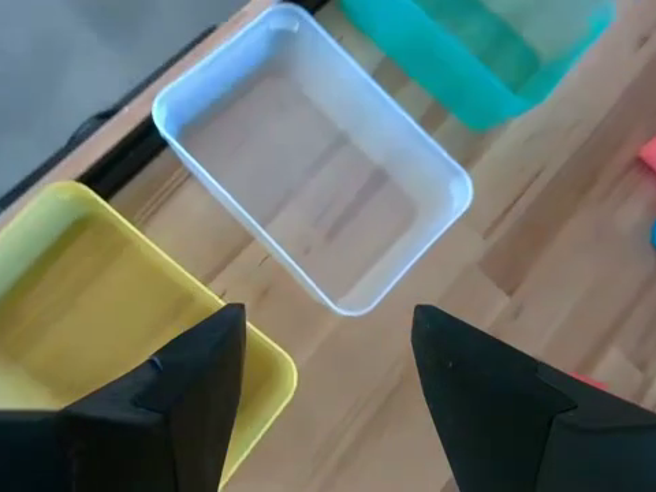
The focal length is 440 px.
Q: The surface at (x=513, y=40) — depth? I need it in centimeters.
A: 39.9 cm
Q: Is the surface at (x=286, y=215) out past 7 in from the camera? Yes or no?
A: yes
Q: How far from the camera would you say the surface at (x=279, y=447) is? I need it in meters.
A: 0.302 m
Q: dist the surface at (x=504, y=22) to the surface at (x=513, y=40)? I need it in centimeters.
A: 1.8 cm
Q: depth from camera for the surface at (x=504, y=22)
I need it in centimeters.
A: 40.0 cm
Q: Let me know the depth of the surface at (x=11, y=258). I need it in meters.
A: 0.254 m
